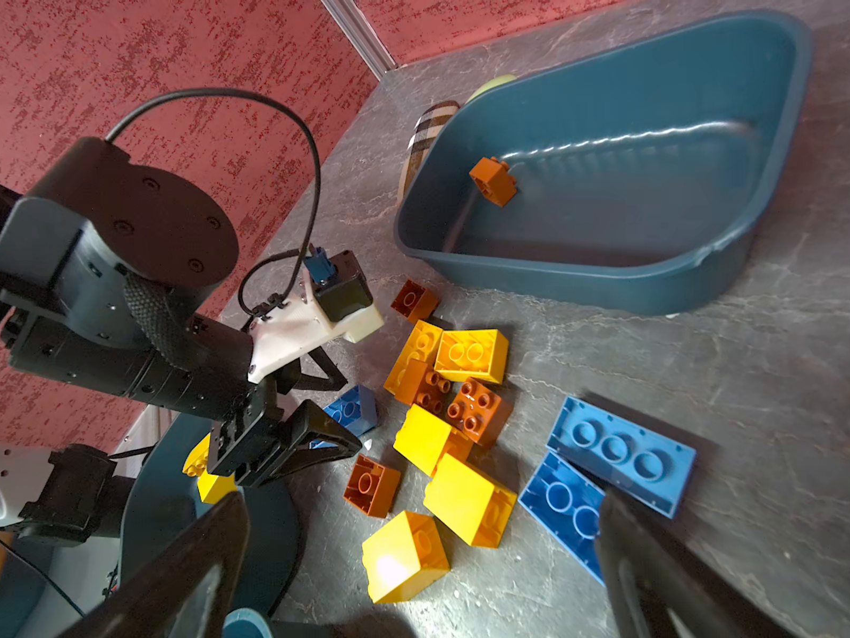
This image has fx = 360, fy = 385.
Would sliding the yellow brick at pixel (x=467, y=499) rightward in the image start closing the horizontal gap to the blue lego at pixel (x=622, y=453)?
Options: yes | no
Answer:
yes
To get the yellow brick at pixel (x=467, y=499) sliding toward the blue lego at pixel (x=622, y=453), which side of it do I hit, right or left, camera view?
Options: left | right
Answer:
left
